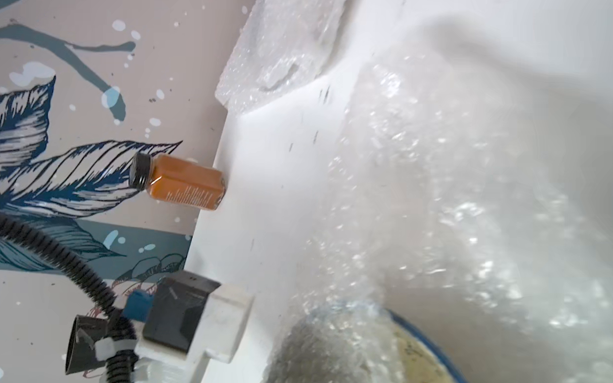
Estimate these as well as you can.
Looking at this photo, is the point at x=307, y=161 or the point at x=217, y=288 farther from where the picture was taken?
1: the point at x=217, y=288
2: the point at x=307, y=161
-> 2
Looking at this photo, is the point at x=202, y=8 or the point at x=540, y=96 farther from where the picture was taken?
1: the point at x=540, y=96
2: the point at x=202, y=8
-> 2
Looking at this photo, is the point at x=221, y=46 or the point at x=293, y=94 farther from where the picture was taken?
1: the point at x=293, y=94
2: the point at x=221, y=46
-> 2
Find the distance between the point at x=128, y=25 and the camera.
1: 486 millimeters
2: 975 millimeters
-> 1
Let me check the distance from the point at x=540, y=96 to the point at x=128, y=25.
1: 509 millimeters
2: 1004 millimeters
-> 1
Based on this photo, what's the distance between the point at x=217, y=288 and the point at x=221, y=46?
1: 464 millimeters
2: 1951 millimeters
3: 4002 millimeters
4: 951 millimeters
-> 1
